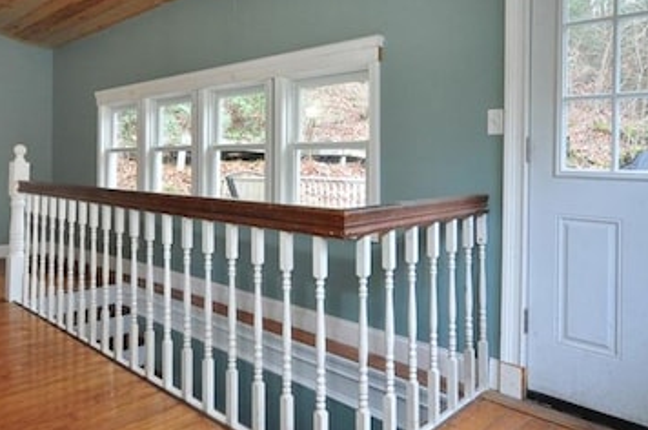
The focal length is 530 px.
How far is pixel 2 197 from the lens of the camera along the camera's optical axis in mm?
5036

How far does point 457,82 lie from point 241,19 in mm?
1649

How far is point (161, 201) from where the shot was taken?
222 cm

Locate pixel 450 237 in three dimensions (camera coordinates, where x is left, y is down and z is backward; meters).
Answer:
(-0.49, 0.08, -2.20)

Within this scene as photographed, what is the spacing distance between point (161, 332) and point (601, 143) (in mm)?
3014

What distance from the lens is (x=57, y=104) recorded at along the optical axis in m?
5.21

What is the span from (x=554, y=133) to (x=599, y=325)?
2.50ft

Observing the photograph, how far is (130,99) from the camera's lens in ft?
14.0

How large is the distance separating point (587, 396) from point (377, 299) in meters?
0.96

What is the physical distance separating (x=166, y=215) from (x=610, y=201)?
176 centimetres

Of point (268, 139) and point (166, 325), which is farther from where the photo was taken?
point (268, 139)

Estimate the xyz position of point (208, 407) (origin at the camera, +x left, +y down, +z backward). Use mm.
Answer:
(457, 733, -2096)

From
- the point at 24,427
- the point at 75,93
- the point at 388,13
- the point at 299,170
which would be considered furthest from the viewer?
the point at 75,93

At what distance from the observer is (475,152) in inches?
96.5

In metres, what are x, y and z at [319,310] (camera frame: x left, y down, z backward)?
(0.02, 0.30, -1.75)

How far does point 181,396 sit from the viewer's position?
2192mm

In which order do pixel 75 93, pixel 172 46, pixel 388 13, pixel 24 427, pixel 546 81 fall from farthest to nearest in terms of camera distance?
pixel 75 93, pixel 172 46, pixel 388 13, pixel 546 81, pixel 24 427

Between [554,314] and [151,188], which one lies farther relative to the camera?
[151,188]

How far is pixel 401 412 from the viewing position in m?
2.78

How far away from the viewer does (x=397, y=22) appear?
8.70 feet

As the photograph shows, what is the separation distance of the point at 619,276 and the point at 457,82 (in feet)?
3.35

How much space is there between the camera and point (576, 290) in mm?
2258

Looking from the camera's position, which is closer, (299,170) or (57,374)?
(57,374)
